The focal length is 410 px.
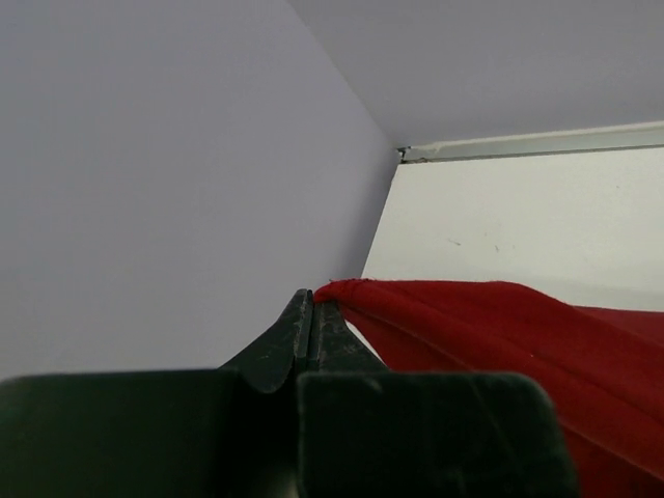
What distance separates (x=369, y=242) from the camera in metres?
0.644

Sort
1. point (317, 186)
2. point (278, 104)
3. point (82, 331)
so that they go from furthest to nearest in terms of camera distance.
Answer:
point (317, 186) → point (278, 104) → point (82, 331)

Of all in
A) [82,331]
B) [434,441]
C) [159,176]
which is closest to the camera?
[434,441]

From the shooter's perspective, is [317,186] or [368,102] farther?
[368,102]

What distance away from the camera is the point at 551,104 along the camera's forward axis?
1.641 ft

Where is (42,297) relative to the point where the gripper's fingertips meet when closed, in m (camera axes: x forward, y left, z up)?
(0.174, 0.230, -0.018)

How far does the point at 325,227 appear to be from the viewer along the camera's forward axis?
1.905 ft

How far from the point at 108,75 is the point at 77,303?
0.648 feet

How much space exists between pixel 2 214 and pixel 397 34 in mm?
441

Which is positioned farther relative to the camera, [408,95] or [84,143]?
[408,95]

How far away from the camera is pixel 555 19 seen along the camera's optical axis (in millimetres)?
403

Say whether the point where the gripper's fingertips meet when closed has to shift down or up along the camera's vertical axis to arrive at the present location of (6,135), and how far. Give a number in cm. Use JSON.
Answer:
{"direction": "up", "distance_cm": 10.5}

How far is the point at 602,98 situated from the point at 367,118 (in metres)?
0.311

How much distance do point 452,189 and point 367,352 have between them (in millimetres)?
530

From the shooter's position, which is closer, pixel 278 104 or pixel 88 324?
pixel 88 324

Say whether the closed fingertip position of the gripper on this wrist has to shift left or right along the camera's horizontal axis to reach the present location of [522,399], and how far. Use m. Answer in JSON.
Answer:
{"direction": "right", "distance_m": 0.021}

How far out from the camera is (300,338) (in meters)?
0.098

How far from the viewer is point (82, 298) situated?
34.6cm

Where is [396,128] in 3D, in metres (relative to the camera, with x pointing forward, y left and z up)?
(0.647, -0.099, 0.202)

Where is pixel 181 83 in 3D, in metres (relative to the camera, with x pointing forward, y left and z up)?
(0.396, 0.151, 0.168)

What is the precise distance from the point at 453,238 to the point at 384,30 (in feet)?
0.896

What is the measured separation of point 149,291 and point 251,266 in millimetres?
125

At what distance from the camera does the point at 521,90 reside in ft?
1.629

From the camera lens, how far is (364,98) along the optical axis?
608mm

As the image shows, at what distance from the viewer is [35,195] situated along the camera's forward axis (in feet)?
1.029

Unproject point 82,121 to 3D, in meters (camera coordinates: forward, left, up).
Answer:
(0.333, 0.210, 0.110)

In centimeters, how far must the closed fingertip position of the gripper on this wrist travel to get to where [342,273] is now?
46.9
